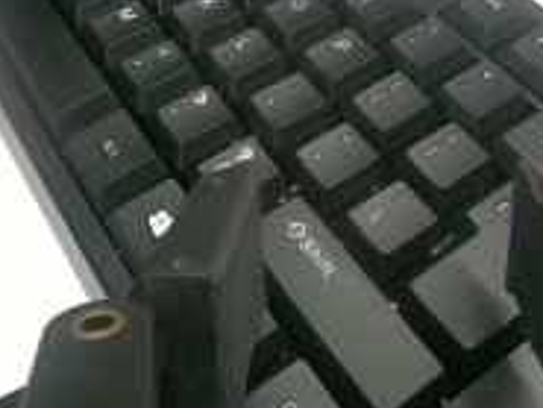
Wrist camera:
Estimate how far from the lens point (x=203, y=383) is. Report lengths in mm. 74 mm.
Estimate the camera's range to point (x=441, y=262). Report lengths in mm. 120 mm.
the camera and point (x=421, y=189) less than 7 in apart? Yes.
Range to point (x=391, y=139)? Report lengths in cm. 13.8 cm.
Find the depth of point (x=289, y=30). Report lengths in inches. 6.2 in.
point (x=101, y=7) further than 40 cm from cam No.
